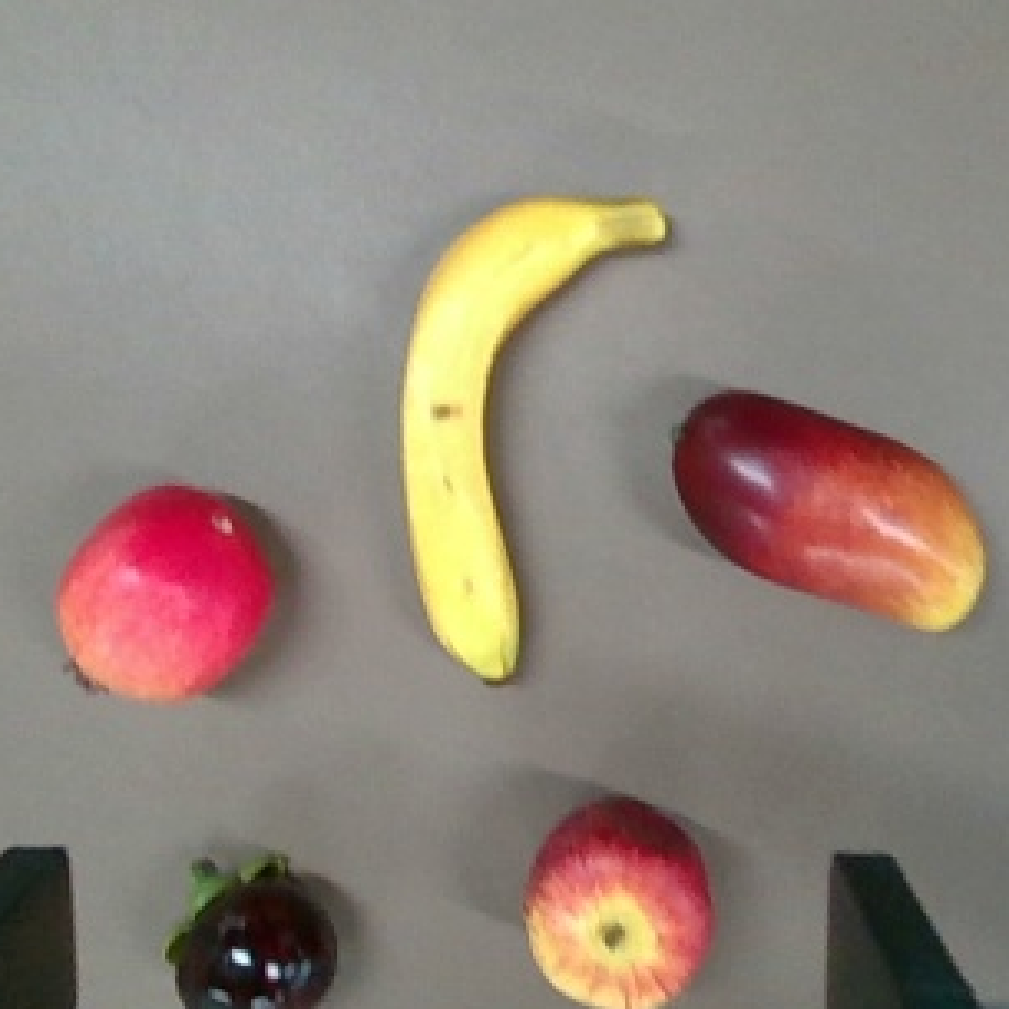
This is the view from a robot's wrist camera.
If this photo were printed on thin paper and viewed through the back against a light, would the banana appear to the right or left of the apple?
=> Right
Shifting my gaze from the banana to the apple in this shot, do my eyes move left or right?
=> Right
